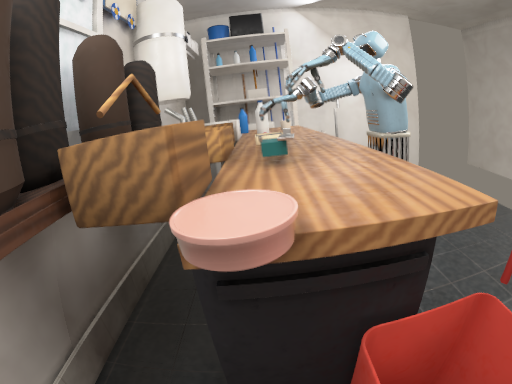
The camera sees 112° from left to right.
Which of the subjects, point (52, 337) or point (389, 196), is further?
point (52, 337)

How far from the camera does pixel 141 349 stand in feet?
3.771

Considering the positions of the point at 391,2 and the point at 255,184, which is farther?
the point at 391,2

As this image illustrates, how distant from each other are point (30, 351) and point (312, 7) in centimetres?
453.0

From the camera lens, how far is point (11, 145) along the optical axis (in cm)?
34.3

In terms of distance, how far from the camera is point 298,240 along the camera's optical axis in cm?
39.8

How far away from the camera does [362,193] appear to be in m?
0.531

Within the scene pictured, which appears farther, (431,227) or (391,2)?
(391,2)

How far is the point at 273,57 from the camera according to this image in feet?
11.109

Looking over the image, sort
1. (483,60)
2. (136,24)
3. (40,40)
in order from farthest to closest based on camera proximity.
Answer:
(483,60), (136,24), (40,40)

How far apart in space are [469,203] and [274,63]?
3032mm

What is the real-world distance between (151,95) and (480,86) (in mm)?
5182

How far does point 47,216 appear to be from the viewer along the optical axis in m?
0.443

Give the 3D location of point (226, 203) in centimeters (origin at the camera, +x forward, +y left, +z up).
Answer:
(40.2, 4.6, -1.8)

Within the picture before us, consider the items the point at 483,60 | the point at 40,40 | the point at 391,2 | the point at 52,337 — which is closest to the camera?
the point at 40,40

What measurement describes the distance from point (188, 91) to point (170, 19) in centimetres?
67.1

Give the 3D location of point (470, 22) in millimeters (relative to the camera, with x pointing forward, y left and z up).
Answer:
(2730, -3689, 2915)

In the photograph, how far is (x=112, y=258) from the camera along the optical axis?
144.7cm

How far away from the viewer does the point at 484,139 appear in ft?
11.142

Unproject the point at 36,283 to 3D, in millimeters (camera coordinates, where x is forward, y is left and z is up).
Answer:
(784, 929, -387)

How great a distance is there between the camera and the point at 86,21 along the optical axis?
1.077 meters

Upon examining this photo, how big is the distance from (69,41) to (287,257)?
4.818 feet

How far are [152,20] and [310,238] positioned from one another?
2.199m
